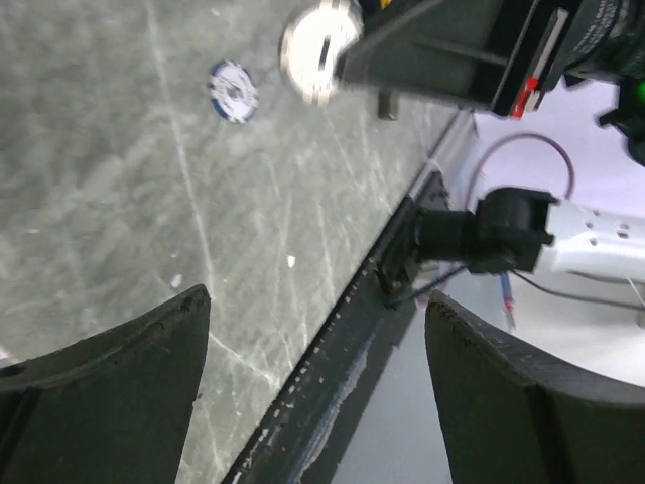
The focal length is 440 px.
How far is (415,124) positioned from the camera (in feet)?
1.741

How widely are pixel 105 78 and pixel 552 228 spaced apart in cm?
38.7

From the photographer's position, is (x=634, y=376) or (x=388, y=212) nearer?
(x=388, y=212)

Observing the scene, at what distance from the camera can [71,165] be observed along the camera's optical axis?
0.214 metres

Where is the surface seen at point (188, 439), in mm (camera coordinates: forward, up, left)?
(276, -125, 84)

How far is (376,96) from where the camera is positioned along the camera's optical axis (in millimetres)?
451

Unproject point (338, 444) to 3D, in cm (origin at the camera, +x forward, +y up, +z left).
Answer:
(40.7, -19.0, -1.5)

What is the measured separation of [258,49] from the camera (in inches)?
12.26

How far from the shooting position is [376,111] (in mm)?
452

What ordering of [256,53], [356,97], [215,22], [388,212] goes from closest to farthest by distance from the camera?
[215,22] < [256,53] < [356,97] < [388,212]

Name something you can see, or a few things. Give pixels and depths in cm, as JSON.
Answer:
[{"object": "table", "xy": [111, 202], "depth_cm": 23.1}]

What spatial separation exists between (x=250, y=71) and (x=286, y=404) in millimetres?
256

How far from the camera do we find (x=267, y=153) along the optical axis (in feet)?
1.064

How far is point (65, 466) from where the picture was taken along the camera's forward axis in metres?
0.070

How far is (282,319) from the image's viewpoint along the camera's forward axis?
344mm

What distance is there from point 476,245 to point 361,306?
13.6 cm

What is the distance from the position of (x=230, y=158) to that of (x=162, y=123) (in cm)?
5.3

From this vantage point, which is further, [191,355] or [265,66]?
[265,66]
